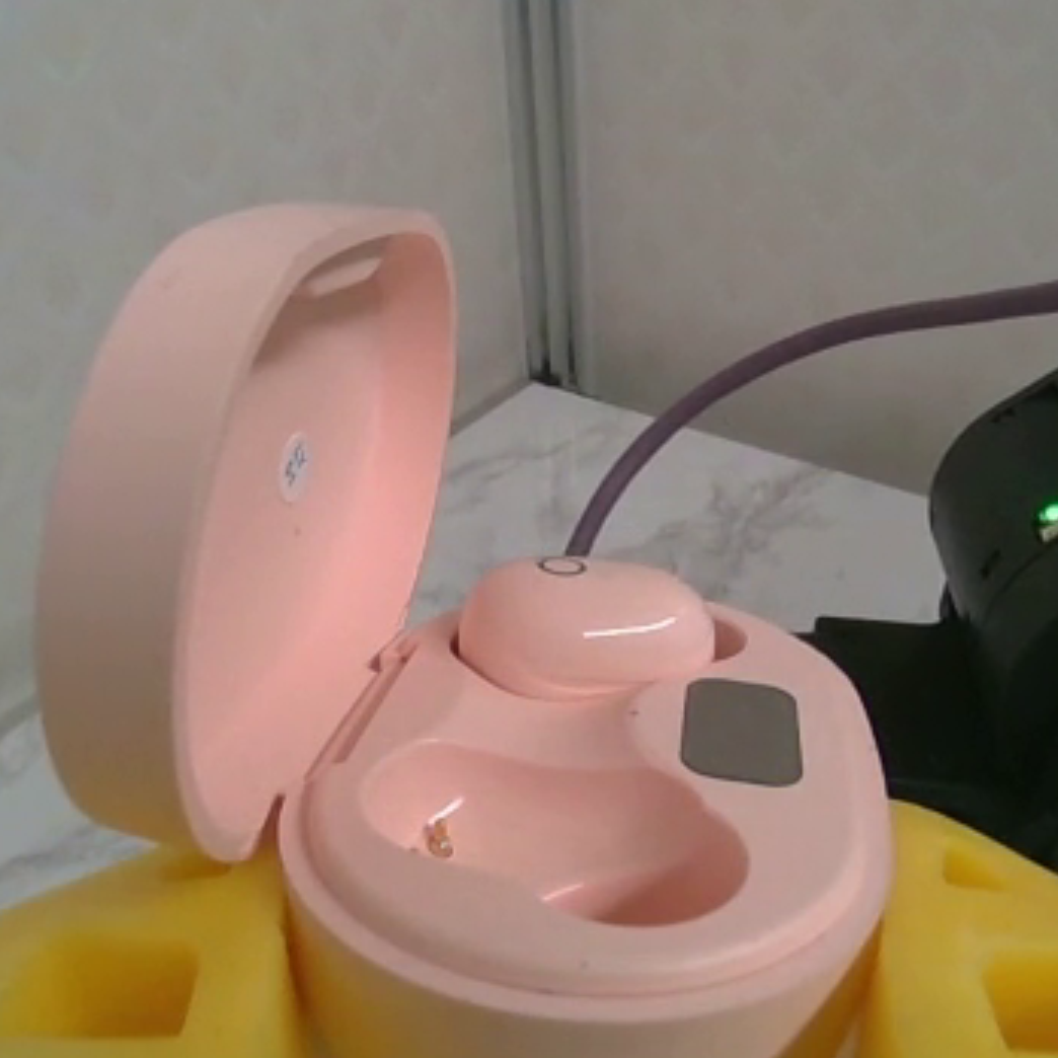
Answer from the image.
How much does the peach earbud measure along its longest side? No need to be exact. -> I'd say 2 cm.
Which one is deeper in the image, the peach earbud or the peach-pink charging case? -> The peach earbud lies farther out.
